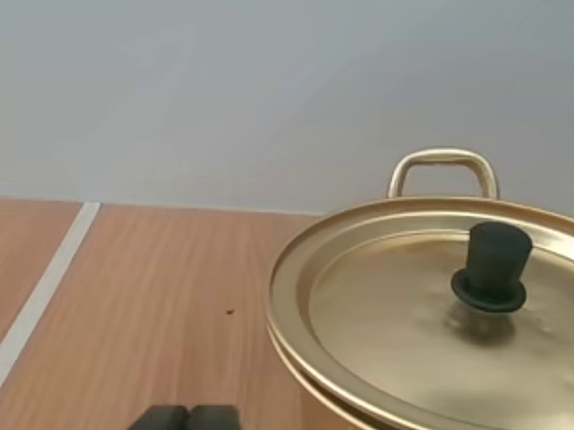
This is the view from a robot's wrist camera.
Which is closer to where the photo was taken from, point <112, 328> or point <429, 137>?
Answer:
point <112, 328>
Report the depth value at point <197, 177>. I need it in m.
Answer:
0.492
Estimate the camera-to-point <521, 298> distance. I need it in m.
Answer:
0.274
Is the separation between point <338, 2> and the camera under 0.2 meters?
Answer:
no
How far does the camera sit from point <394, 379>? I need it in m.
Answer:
0.243
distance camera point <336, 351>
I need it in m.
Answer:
0.258
